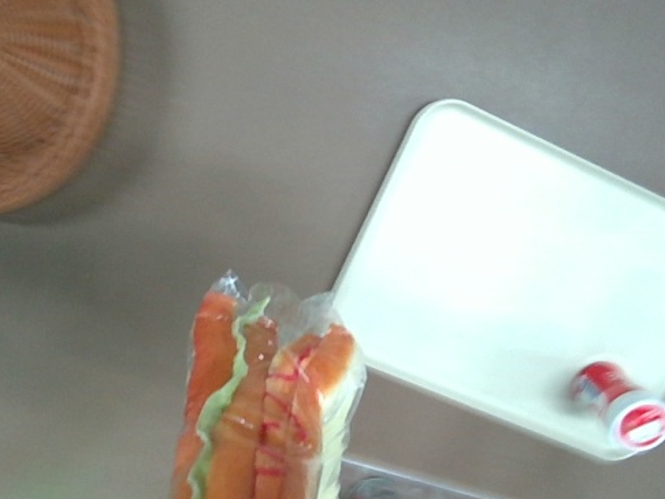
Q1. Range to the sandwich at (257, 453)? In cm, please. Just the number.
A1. 10.8

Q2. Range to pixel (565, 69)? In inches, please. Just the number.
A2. 18.6

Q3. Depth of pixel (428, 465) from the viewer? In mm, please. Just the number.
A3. 566

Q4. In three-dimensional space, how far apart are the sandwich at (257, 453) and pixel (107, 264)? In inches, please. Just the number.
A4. 17.5

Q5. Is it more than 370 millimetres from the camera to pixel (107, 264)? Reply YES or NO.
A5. YES

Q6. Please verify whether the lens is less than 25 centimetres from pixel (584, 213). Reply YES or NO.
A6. NO

